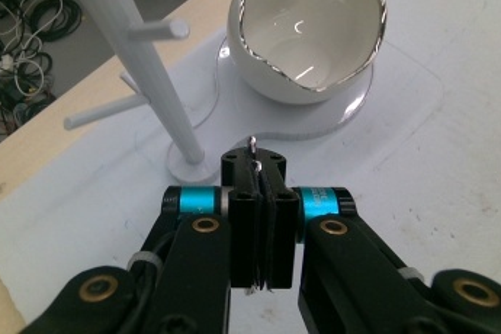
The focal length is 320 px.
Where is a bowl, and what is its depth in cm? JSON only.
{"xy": [305, 29], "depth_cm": 32.6}
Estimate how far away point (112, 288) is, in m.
0.056
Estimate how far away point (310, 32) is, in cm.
32.6
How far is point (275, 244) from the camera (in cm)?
8.4
